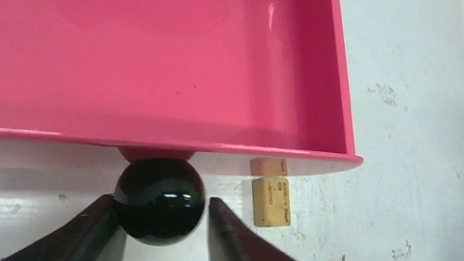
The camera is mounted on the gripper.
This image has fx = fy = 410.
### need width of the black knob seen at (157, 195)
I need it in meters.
approximately 0.03 m

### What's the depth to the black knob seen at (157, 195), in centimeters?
approximately 13 cm

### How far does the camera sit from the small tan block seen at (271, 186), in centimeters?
approximately 26 cm

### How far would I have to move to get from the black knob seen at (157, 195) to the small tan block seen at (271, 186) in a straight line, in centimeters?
approximately 15 cm

